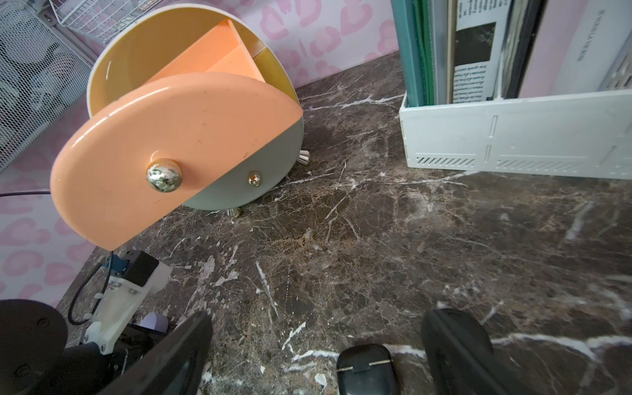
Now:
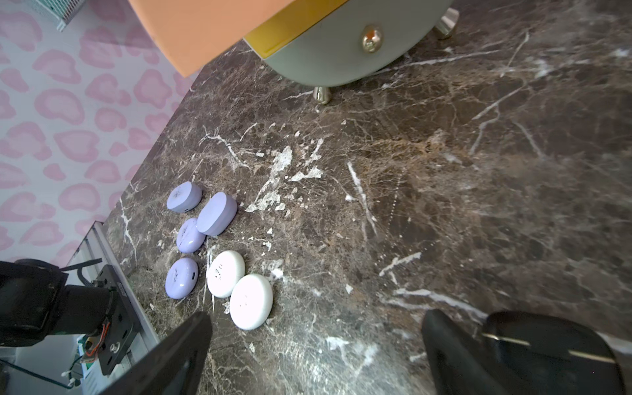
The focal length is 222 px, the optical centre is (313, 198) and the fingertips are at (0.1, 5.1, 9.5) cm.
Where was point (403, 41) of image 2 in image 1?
[277, 175]
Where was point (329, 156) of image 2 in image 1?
[243, 258]
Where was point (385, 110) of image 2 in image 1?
[277, 217]
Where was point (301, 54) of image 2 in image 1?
[210, 195]
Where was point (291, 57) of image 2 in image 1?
[202, 198]
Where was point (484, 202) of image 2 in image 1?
[335, 274]
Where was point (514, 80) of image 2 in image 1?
[342, 191]
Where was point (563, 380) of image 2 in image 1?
[367, 384]
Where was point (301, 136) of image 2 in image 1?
[221, 245]
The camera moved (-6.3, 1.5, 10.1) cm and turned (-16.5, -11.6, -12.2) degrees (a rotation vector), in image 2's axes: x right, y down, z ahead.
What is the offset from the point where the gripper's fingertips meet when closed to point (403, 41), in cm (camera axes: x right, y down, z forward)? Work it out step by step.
In image 1: (277, 175)
Lens distortion: small
Without the rotation = (277, 175) rotated by (16.5, 11.6, 12.2) degrees = (334, 104)
Parallax in x = 334 - 403 = -69 px
Pixels from centre = 334 - 313 = 21 px
Depth = (focal length × move right - pixels from centre × move ahead) / parallax = (222 × (-6.3) - 21 × 10.1) / (-69) = (-1398.6 - 212.1) / (-69) = -1610.7 / (-69) = 23.3 cm
Right of the camera ≈ 9.5 cm
Down from the camera ≈ -15.4 cm
From the fingertips = (right, down, depth) - fingertips = (9.5, -15.4, 23.3) - (0.1, 5.1, 9.5) = (9.4, -20.5, 13.8) cm
Would closing now pinch that exact spot? no
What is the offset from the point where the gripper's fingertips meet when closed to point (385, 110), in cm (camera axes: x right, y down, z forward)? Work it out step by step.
In image 1: (277, 217)
Lens distortion: small
Without the rotation = (277, 217) rotated by (16.5, 11.6, 12.2) degrees = (326, 149)
Parallax in x = 326 - 385 = -59 px
Pixels from centre = 326 - 313 = 13 px
Depth = (focal length × move right - pixels from centre × move ahead) / parallax = (222 × (-6.3) - 13 × 10.1) / (-59) = (-1398.6 - 131.3) / (-59) = -1529.9 / (-59) = 25.9 cm
Right of the camera ≈ 8.5 cm
Down from the camera ≈ -9.6 cm
From the fingertips = (right, down, depth) - fingertips = (8.5, -9.6, 25.9) - (0.1, 5.1, 9.5) = (8.4, -14.7, 16.4) cm
Would closing now pinch that exact spot? no
